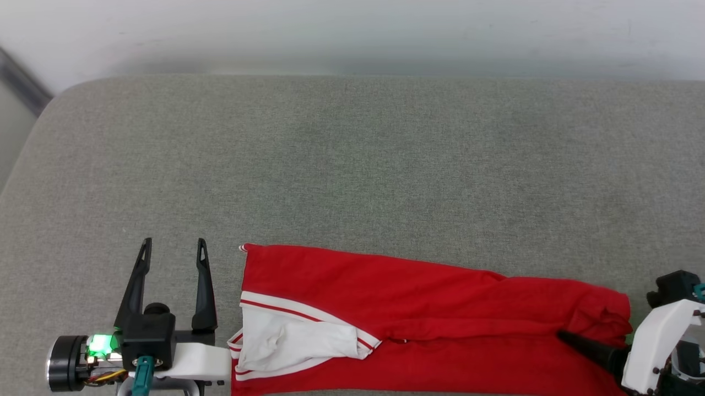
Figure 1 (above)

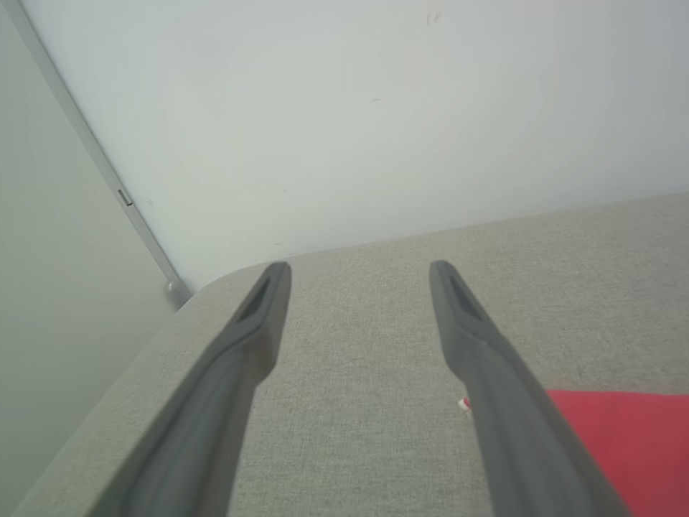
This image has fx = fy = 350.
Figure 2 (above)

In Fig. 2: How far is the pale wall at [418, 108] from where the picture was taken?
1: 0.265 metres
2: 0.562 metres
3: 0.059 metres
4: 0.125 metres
2

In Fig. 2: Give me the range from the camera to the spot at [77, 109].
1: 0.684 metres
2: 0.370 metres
1

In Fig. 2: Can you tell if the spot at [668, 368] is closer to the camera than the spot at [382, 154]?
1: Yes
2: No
1

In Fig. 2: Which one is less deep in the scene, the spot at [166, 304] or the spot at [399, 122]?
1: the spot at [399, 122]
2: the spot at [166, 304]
1

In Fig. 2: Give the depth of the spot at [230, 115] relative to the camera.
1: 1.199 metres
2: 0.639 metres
2

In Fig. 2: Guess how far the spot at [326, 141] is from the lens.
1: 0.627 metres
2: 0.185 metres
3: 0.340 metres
1

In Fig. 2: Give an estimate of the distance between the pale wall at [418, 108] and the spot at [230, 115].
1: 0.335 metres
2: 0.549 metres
1

